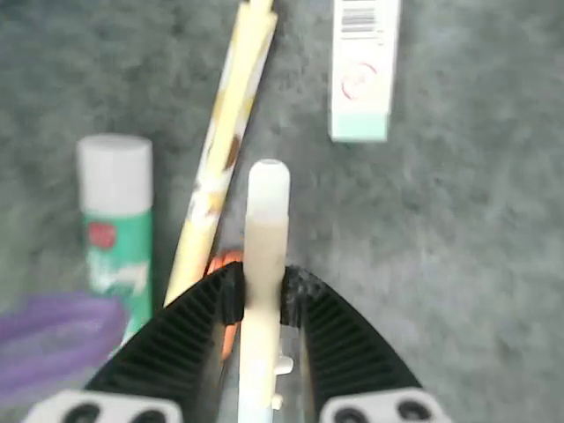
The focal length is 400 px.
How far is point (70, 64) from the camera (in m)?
0.120
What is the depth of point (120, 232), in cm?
12.3
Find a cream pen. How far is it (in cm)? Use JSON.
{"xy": [269, 175], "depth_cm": 11.7}
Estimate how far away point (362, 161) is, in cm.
13.1
